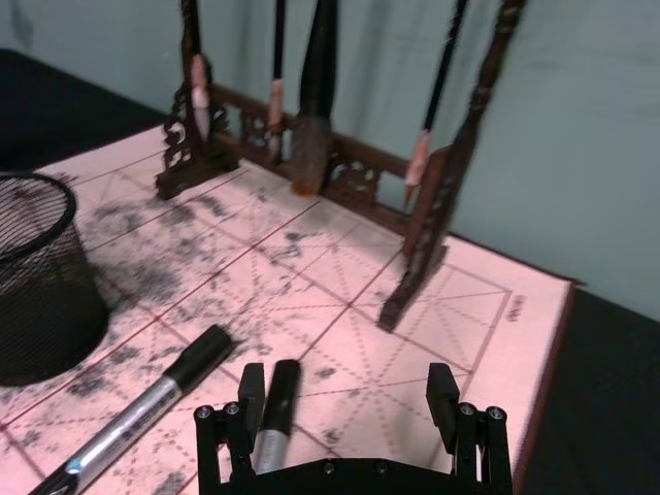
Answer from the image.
Query: How far is the pen holder near (36,279) from me, looking through this camera (centimetres)? Use a full sentence.
Result: The pen holder near (36,279) has a depth from the camera of 20.9 cm.
Query: How far is the spot at pixel (295,92) from me, looking through this camera (centimetres)? Use a full sentence.
Result: The spot at pixel (295,92) has a depth from the camera of 44.2 cm.
Query: How far is the spot at pixel (271,281) from me, looking through this camera (centimetres)? Use a full sentence.
Result: The spot at pixel (271,281) has a depth from the camera of 32.6 cm.
